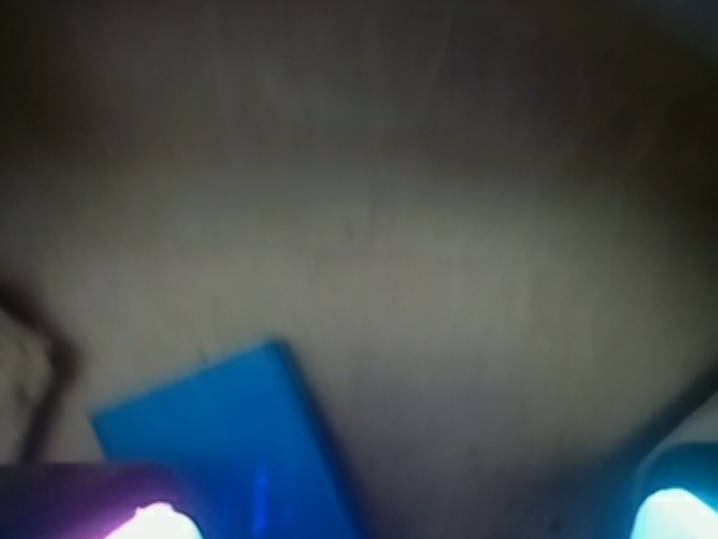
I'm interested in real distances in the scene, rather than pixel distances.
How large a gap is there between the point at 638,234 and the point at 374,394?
0.173 ft

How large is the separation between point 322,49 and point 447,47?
0.020 metres

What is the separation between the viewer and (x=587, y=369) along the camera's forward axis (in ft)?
0.321

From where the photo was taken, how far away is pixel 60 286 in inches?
3.65

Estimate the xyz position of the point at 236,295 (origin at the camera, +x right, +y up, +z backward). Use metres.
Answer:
(-0.019, -0.004, -0.095)

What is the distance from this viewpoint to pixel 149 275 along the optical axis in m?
0.094

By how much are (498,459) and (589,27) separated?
0.243 feet

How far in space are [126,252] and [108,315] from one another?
1.0cm

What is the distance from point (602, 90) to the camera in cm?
10.0

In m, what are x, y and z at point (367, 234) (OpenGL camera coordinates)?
(0.001, 0.006, -0.097)

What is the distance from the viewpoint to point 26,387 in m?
0.090

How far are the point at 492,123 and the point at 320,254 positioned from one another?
0.117 feet

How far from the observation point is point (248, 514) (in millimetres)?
83

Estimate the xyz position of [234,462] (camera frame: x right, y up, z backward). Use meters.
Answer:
(-0.018, -0.027, -0.083)

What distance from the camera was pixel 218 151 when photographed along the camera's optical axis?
95 millimetres

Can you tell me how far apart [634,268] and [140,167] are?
0.083 meters

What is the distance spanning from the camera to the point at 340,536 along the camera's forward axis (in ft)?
0.270

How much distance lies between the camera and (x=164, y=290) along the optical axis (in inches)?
3.70
